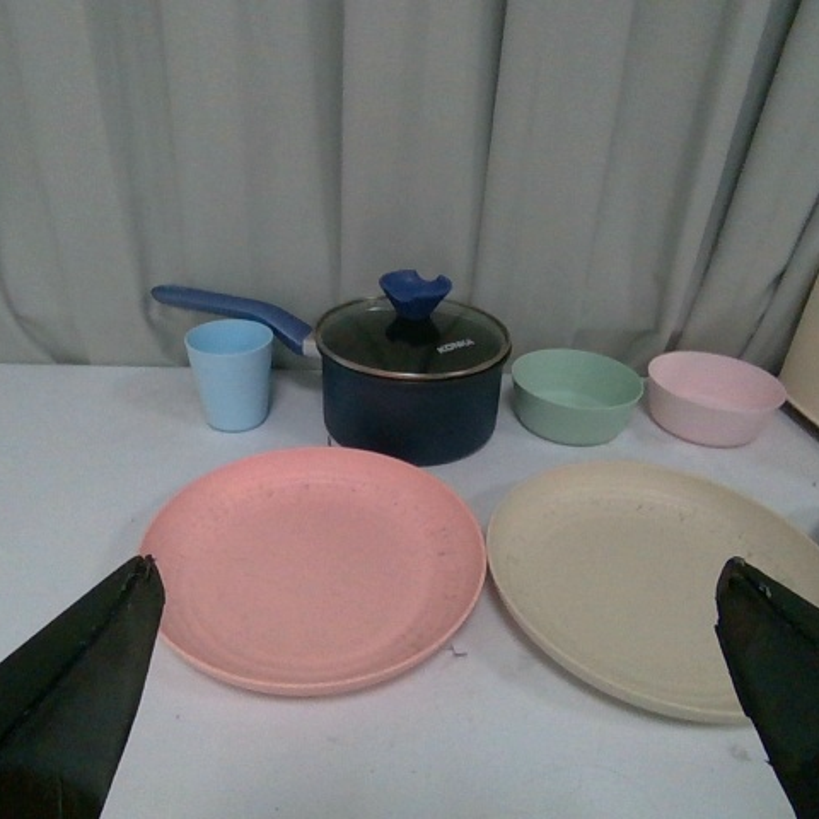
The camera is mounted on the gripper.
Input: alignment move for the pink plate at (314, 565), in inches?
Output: Adjust 1.6 inches to the left and 9.7 inches down.
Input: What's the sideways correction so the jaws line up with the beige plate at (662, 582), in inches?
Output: From here, 7.5 inches to the right.
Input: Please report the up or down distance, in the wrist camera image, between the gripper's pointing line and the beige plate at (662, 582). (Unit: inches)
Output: A correction of 9.8 inches down.
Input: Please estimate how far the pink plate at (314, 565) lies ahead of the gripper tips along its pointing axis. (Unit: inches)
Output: It's 10.7 inches.
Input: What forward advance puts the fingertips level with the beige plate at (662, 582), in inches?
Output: Looks like 10.1 inches.
